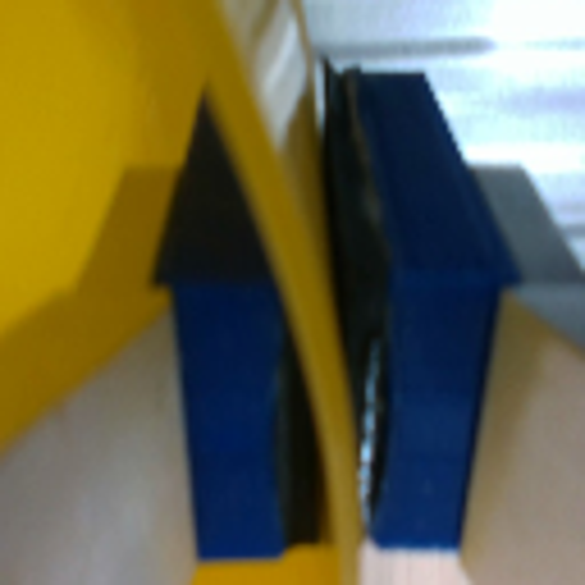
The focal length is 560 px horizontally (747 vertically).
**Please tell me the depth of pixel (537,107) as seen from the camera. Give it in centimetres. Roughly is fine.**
about 14 centimetres

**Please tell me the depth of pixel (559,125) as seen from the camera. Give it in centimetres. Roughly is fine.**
about 14 centimetres

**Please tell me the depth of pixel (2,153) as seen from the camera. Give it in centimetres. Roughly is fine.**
about 13 centimetres

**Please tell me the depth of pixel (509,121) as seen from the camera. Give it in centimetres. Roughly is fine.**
about 14 centimetres

